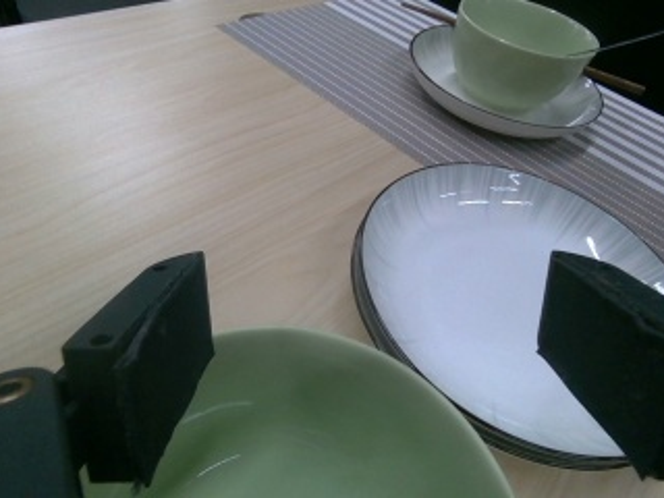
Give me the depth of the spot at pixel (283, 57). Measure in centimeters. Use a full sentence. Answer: The spot at pixel (283, 57) has a depth from the camera of 42.2 centimeters.
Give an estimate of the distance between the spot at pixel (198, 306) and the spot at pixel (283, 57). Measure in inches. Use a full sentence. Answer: The spot at pixel (198, 306) and the spot at pixel (283, 57) are 15.2 inches apart.
